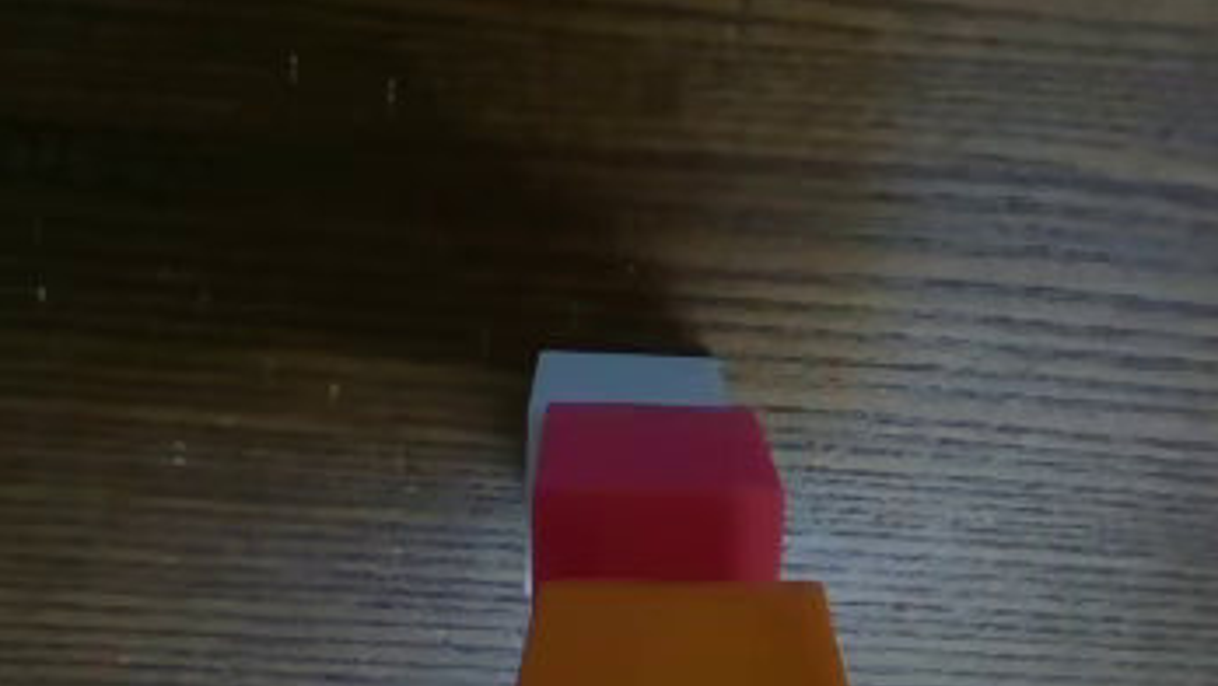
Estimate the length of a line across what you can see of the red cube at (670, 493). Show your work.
Physical span ≈ 2.5 cm
Endpoints: (537, 493), (782, 493)
Apparent span = 782 - 537 = 245 px
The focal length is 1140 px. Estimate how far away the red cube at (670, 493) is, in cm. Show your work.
Depth = focal length * physical span / apparent span = 1140 * 2.5 / 245 = 11.6 cm
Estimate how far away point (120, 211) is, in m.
0.155
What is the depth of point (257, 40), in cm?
15.0
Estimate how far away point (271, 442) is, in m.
0.165
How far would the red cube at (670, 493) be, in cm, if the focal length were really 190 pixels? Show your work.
Depth = focal length * physical span / apparent span = 190 * 2.5 / 245 = 1.9 cm
